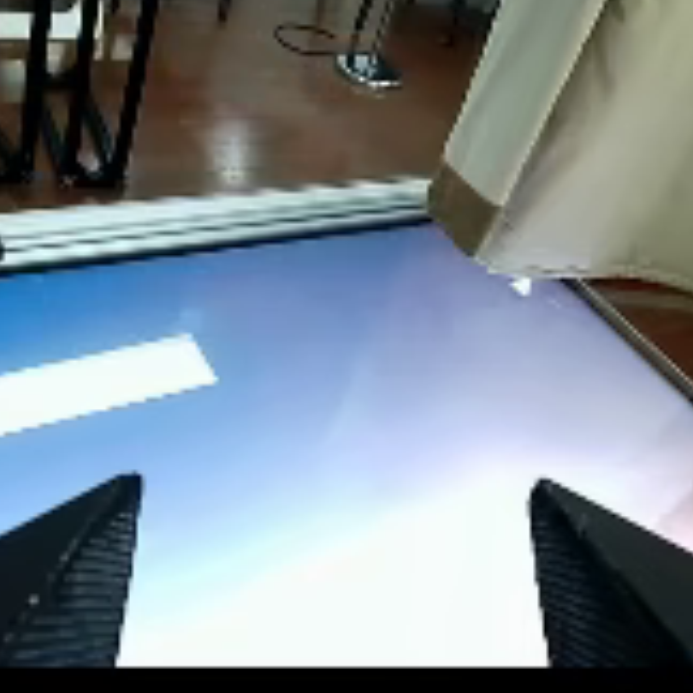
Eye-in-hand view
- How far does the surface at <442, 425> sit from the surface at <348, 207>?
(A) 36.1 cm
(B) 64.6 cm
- (A)
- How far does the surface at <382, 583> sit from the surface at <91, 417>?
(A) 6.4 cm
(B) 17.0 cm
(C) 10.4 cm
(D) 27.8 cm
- (D)
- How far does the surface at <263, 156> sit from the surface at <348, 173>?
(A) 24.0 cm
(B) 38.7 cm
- (A)
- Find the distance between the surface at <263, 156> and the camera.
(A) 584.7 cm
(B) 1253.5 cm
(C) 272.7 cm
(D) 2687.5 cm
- (C)
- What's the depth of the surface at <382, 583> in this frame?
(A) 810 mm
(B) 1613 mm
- (A)
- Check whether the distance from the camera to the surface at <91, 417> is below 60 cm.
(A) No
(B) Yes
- (A)
